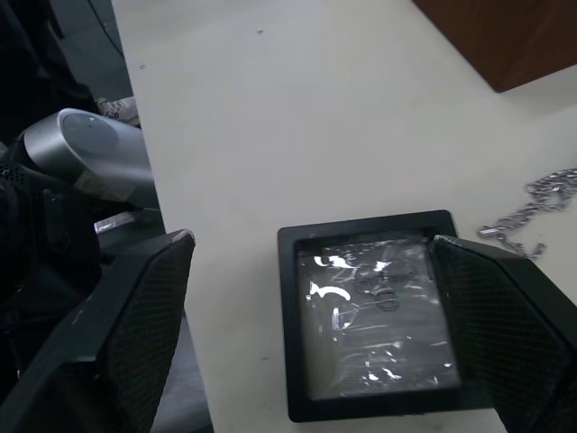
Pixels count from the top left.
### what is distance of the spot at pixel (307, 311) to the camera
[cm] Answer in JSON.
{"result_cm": 13.1}

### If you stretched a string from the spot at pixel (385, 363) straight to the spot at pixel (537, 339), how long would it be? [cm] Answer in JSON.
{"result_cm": 6.5}

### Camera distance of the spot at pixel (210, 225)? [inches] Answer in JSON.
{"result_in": 6.4}

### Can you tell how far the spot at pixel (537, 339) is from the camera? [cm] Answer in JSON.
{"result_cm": 6.3}

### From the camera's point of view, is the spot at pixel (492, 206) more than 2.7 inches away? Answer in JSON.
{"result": true}

